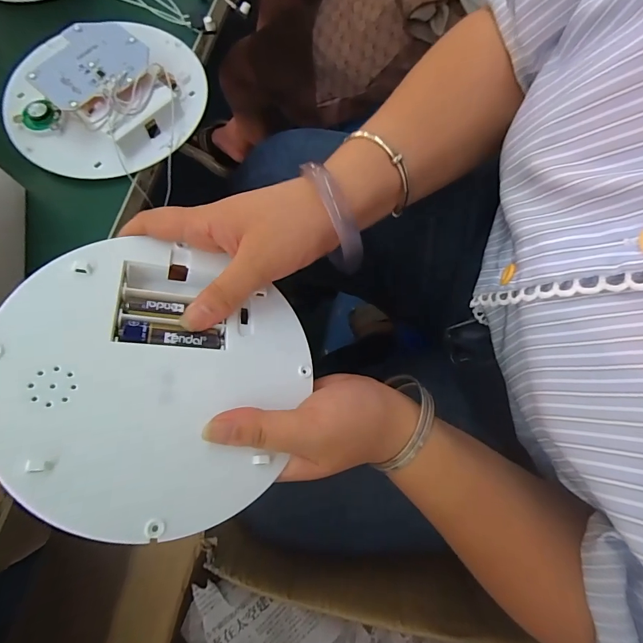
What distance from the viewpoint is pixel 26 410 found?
160 millimetres

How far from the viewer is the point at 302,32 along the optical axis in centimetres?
58.9

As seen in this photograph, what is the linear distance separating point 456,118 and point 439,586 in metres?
0.386

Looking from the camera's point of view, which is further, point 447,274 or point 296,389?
point 447,274

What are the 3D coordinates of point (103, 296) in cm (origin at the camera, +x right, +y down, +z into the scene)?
(-11.1, -1.3, 19.5)

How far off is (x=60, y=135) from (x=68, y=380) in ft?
0.703

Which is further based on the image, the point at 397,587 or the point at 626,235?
the point at 397,587

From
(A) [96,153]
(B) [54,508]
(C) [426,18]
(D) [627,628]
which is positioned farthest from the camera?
(C) [426,18]

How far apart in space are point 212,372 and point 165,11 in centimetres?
31.2

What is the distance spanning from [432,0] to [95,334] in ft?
1.853

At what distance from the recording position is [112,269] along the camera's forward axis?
202mm

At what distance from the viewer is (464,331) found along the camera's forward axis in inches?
13.80

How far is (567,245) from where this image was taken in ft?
0.593

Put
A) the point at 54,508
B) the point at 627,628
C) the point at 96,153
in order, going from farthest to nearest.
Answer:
the point at 96,153 → the point at 627,628 → the point at 54,508

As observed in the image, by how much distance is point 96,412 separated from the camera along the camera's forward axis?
0.171m

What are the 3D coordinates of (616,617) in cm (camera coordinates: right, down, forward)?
(13.0, 13.0, 18.0)

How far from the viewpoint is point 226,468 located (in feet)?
0.610

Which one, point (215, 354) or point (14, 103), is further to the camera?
point (14, 103)

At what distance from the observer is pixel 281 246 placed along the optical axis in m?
0.206

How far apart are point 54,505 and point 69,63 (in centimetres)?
29.5

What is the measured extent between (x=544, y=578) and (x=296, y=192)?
0.833 feet

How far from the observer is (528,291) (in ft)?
0.655

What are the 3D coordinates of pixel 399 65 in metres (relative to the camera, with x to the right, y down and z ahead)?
(0.112, -0.369, 0.556)
